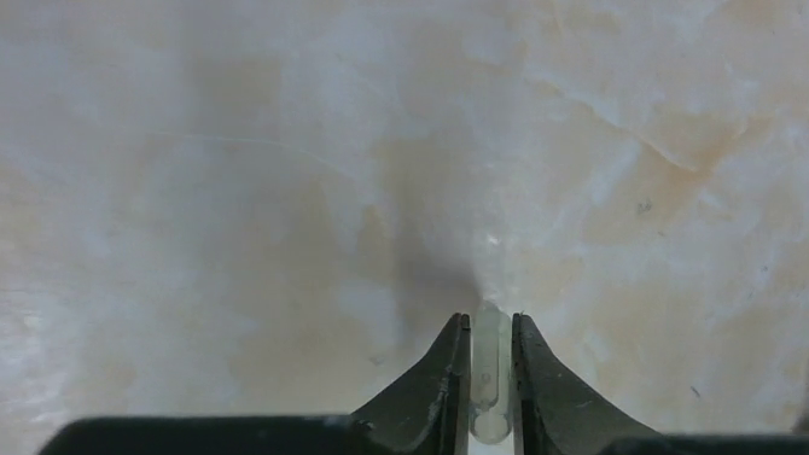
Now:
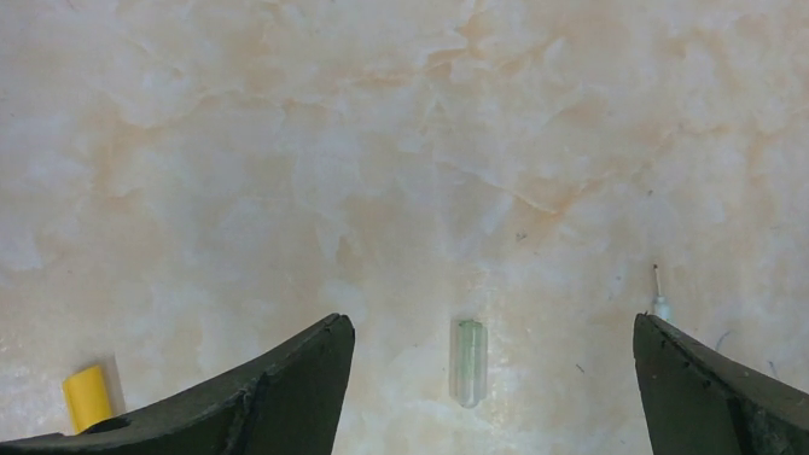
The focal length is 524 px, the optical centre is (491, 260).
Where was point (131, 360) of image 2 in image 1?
[9, 416]
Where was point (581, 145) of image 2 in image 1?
[750, 61]
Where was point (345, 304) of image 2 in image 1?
[370, 317]
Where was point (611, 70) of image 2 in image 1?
out of view
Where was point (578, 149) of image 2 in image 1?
[745, 67]
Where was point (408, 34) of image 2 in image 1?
out of view
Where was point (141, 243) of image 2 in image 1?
[1, 219]
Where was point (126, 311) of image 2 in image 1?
out of view
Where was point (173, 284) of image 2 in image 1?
[72, 290]
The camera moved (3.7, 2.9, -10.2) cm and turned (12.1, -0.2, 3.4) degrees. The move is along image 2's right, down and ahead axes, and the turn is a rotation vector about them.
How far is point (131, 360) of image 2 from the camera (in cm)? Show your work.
In image 1: (9, 416)
Lens distortion: small
Without the rotation = (9, 416) rotated by (-12.1, 0.2, -3.4) degrees = (-21, 578)
Disparity in y = 578 - 360 = 218 px
Pixels from centre = 578 - 260 = 318 px
Depth = (focal length * move down - pixels from centre * move ahead) / disparity = (524 * 2.9 - 318 * (-10.2)) / 218 = (1519.6 - (-3243.6)) / 218 = 4763.2 / 218 = 21.8 cm
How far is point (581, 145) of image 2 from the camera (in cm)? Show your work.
In image 1: (750, 61)
Lens distortion: small
Without the rotation = (750, 61) rotated by (-12.1, 0.2, -3.4) degrees = (729, 166)
Disparity in x = 729 - 581 = 148 px
Pixels from centre = 729 - 491 = 238 px
Depth = (focal length * move right - pixels from centre * move ahead) / disparity = (524 * 3.7 - 238 * (-10.2)) / 148 = (1938.8 - (-2427.6)) / 148 = 4366.4 / 148 = 29.5 cm
